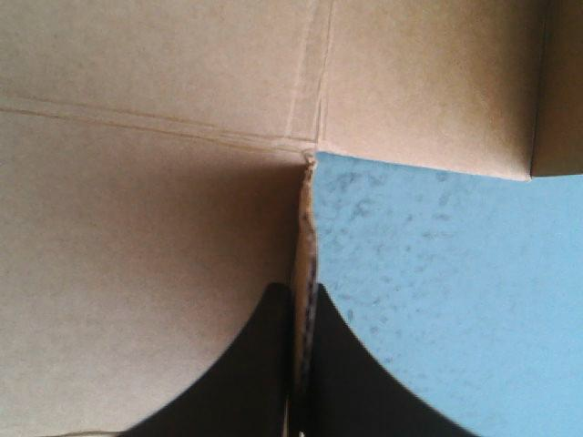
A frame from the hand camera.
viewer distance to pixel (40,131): 5.4 in.
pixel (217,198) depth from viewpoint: 6.3 in.
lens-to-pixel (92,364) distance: 6.1 in.
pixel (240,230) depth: 6.5 in.
